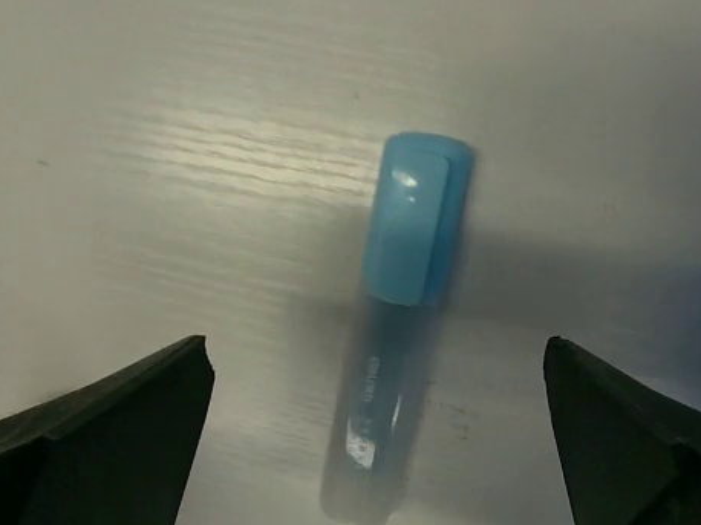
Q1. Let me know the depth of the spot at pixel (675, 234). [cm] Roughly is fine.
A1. Its depth is about 16 cm.

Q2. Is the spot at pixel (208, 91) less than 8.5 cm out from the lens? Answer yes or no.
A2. No.

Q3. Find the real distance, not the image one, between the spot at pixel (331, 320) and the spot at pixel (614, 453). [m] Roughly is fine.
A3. That's roughly 0.10 m.

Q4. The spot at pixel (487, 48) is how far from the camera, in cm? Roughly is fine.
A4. Roughly 16 cm.

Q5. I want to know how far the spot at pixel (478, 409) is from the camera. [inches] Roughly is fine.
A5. That's 7 in.

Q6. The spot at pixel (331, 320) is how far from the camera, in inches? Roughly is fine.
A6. That's 7 in.

